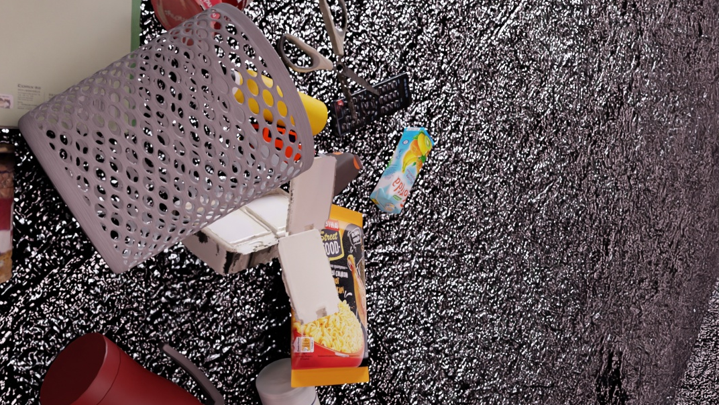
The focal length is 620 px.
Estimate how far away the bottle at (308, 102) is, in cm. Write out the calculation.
Endpoints: (237, 82), (327, 122)
Actual span ~ 10.7 cm
Span in pixels = sqrt((327 - 237)**2 + (122 - 82)**2) = 98 px
Distance = focal length * actual span / span in pixels = 620 * 10.7 / 98 = 67.7 cm
